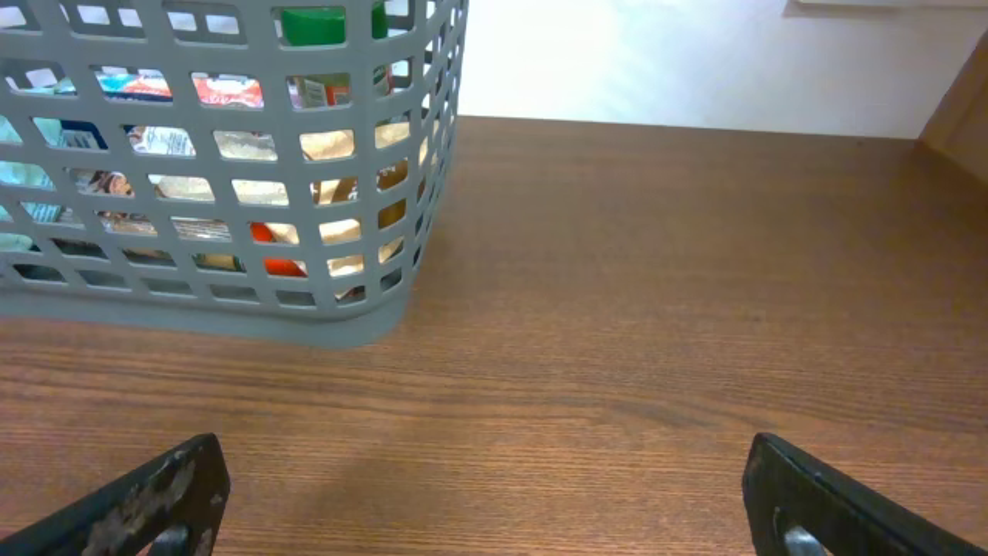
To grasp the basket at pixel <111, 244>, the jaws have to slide left.
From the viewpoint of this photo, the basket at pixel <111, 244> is 25.1 cm away.
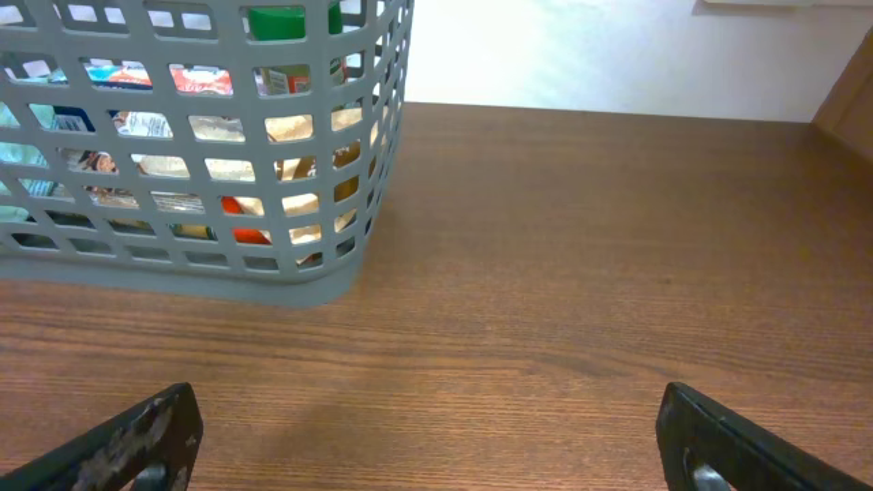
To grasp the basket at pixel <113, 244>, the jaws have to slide left.
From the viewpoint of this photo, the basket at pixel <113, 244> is 27.0 cm away.
